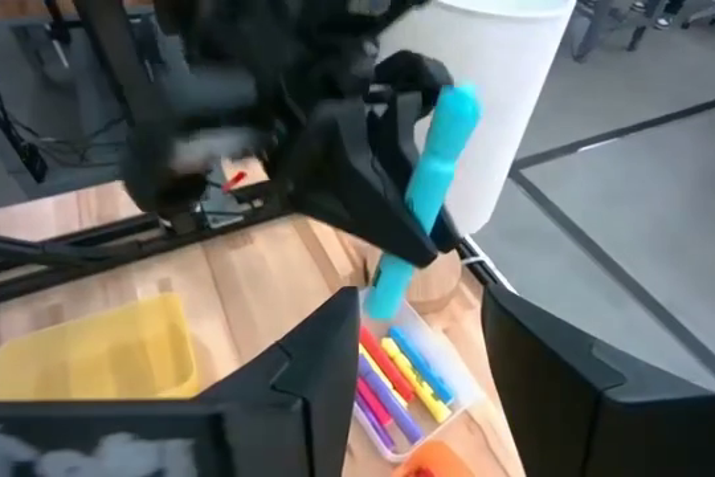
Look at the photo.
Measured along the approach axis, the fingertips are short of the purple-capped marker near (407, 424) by 11 inches.
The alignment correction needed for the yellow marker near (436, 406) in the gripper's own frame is 2 inches right and 12 inches down.
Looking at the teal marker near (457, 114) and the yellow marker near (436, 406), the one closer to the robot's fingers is the teal marker.
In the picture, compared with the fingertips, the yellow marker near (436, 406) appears lower.
